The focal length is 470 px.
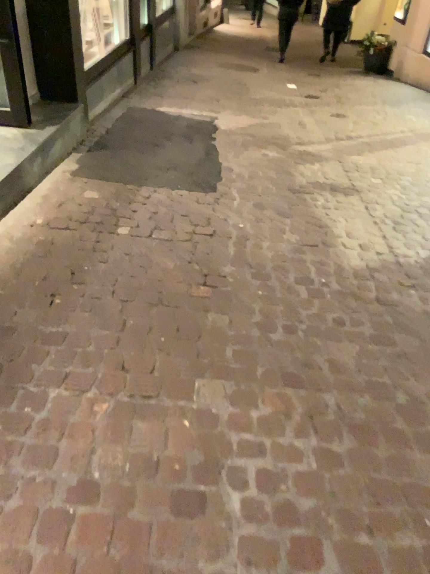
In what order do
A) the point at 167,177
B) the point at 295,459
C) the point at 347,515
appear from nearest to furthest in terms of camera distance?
the point at 347,515 < the point at 295,459 < the point at 167,177

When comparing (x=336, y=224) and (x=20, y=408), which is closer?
(x=20, y=408)

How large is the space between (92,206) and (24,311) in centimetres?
109

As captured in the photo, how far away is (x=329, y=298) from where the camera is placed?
2238 millimetres

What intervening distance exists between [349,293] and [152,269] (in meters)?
0.97

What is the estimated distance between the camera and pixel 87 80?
13.1ft

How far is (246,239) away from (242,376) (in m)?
1.11

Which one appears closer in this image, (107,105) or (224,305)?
(224,305)

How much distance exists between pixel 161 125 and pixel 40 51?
125cm

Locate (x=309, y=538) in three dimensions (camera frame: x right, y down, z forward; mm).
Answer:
(250, 676, 1239)

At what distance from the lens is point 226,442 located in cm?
147

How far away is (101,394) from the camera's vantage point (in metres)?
1.58

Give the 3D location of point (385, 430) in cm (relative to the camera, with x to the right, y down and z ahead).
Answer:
(57, 50, 157)

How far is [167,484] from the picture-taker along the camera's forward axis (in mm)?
1329

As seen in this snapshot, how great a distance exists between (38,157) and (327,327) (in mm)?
2150

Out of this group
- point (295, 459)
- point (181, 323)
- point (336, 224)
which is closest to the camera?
point (295, 459)

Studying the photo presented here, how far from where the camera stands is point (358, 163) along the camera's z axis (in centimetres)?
402

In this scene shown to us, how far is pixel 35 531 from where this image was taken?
1.18m

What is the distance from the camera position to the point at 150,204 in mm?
2959

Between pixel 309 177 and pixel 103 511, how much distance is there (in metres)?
2.96

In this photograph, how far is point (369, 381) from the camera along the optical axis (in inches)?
69.5

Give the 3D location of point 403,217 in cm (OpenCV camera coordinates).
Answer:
(125, -42, 312)

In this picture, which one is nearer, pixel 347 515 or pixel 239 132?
pixel 347 515
